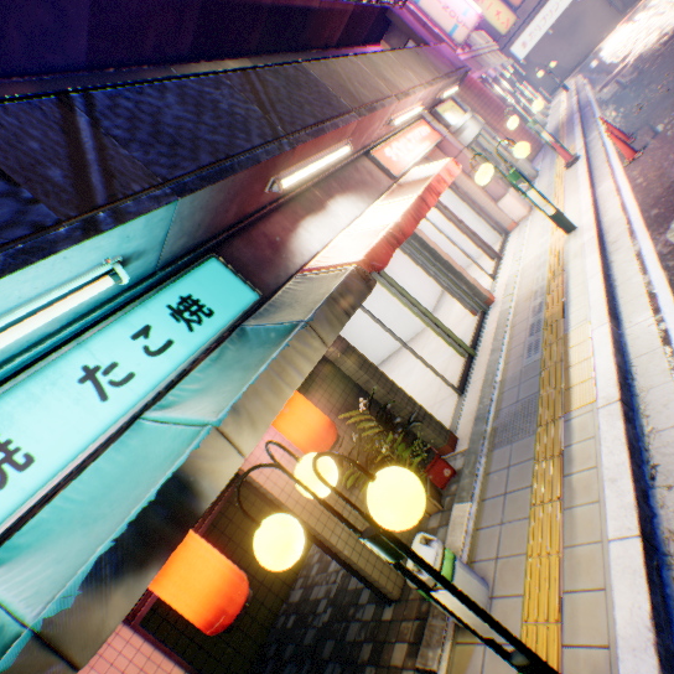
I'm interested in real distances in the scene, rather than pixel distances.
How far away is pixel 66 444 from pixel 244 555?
482 centimetres

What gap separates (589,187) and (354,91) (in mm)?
5757

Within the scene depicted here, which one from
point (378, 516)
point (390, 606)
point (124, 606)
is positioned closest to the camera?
point (378, 516)

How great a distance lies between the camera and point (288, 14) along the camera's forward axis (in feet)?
26.5

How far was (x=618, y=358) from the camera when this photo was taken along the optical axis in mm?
4294

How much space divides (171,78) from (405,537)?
5.80 meters

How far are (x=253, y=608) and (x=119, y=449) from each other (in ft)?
16.0

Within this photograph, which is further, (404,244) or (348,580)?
(404,244)

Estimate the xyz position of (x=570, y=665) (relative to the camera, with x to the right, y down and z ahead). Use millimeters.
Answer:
(1494, 2094, 2604)

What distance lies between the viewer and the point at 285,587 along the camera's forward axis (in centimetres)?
683

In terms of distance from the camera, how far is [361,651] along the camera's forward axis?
4.36 metres

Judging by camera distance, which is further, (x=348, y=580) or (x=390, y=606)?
(x=348, y=580)

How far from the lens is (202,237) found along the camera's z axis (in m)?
4.31

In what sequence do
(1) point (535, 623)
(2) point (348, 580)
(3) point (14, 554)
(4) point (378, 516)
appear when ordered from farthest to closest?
(2) point (348, 580) > (1) point (535, 623) > (3) point (14, 554) > (4) point (378, 516)

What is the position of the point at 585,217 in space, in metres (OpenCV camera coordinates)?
(4.83, -2.34, 7.56)

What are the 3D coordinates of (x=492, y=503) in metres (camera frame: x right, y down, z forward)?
(1.63, 1.74, 4.22)

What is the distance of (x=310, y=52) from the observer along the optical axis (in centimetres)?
995

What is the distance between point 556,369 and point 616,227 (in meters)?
3.56

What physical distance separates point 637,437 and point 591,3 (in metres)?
42.5

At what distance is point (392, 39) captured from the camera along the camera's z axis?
44.1 ft

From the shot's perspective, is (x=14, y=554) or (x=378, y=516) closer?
(x=378, y=516)

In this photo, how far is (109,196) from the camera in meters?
2.92

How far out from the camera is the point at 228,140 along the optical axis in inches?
158
